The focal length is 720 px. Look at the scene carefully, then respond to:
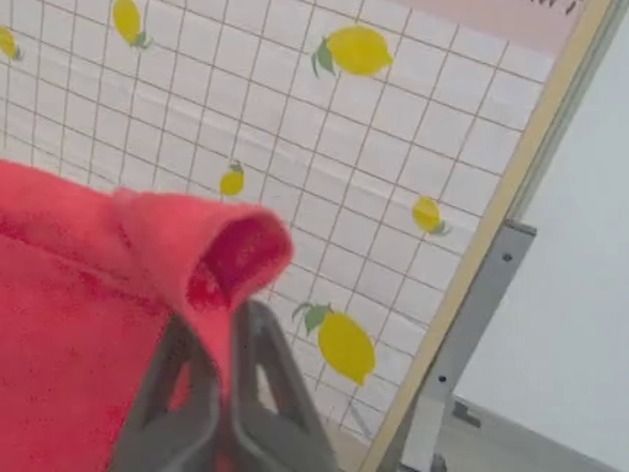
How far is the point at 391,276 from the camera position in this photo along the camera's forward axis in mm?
863

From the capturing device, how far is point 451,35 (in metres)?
0.740

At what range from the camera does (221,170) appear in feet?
2.893

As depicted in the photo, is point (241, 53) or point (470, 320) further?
point (470, 320)

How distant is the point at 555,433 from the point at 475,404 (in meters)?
0.113

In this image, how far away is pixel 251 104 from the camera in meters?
0.834

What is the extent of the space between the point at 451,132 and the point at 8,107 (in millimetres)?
593

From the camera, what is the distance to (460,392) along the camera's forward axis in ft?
3.645

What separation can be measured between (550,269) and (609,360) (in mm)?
148

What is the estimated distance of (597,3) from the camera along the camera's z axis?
69.2cm

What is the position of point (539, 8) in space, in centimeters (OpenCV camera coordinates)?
(20.4, -21.0, 70.7)

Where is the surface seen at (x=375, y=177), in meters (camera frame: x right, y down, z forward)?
(0.066, -0.065, 0.821)

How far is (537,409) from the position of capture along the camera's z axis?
42.59 inches

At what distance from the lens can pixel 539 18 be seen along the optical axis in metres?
0.710

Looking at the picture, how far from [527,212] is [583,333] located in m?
0.184

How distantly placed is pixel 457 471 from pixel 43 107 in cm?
78.4

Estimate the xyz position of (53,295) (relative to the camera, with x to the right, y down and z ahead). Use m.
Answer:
(-0.051, 0.012, 0.134)

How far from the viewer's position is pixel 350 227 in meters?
0.854

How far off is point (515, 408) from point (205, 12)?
0.708 metres
